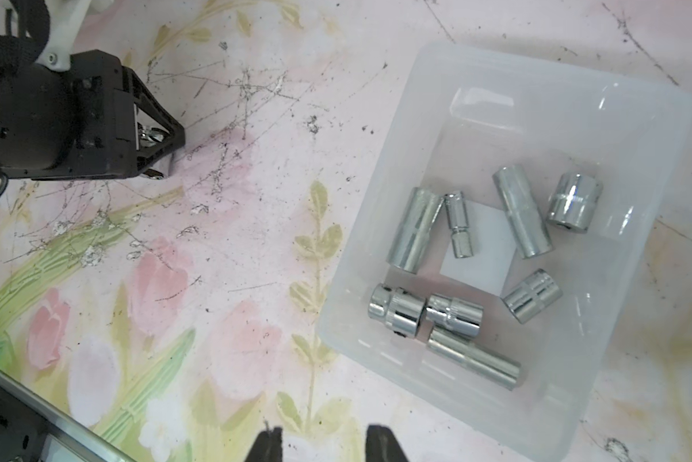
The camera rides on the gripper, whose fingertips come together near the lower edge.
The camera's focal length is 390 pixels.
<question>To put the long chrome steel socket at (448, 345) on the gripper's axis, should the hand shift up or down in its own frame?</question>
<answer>Down</answer>
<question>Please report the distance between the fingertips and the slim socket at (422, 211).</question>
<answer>161 millimetres</answer>
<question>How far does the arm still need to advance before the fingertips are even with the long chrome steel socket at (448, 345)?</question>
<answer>104 millimetres</answer>
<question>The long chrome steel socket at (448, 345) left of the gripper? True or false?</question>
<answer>False</answer>
